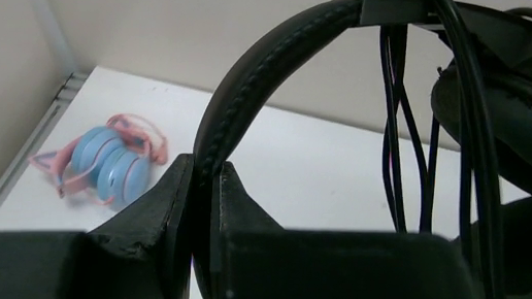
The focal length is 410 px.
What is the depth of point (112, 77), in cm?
78.9
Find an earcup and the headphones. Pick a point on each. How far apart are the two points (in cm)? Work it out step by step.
Earcup: pixel (518, 102), depth ≈ 13.9 cm
Headphones: pixel (110, 159), depth ≈ 59.0 cm
Gap in the image plane ≈ 27.1 cm
Depth gap = 59.0 - 13.9 = 45.1 cm
Distance = sqrt(gap in the image plane^2 + depth gap^2) = sqrt(27.1^2 + 45.1^2) = 52.6 cm
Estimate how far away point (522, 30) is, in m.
0.14
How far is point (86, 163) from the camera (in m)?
0.59
